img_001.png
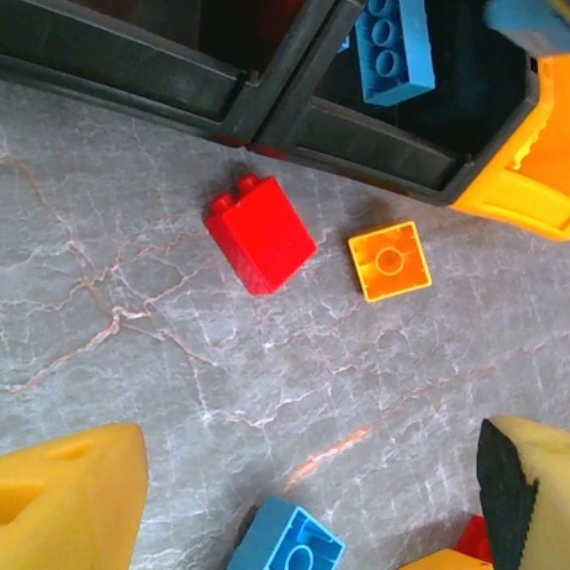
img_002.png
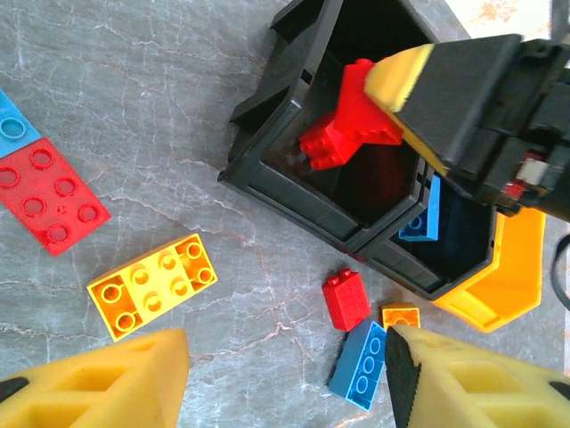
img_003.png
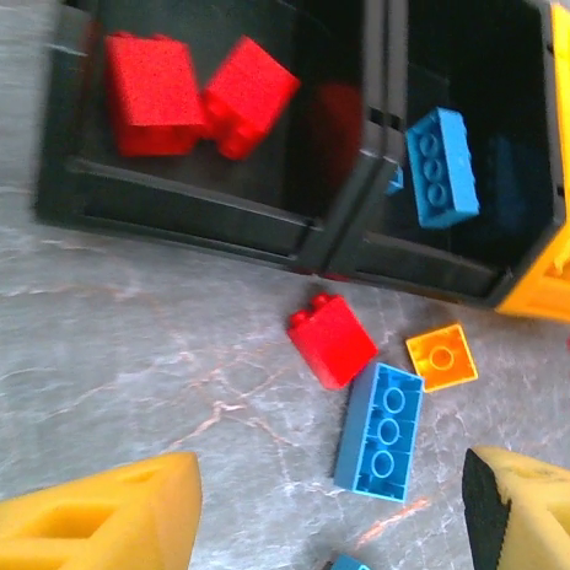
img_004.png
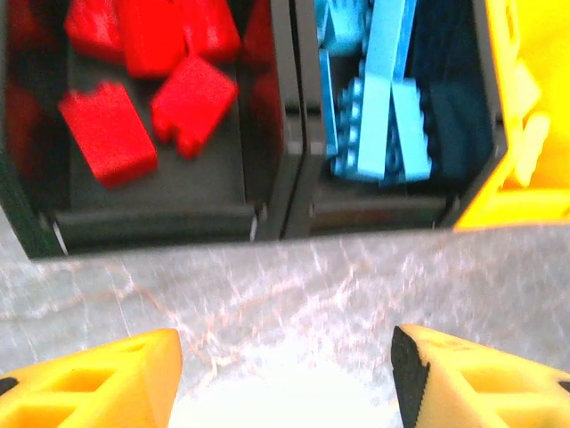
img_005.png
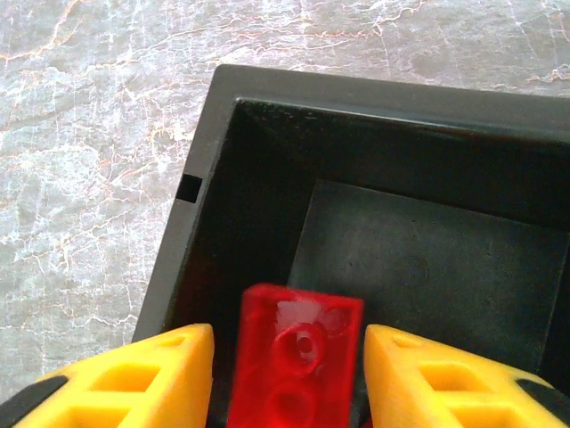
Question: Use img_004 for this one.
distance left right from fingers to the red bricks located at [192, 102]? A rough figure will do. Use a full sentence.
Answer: The horizontal offset in the image from the tool tip to the red bricks located at [192, 102] is 2 in to the left.

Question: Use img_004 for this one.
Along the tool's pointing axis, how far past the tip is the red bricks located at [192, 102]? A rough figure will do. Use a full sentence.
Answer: The remaining forward travel before the fingers are even with the red bricks located at [192, 102] is 5 in.

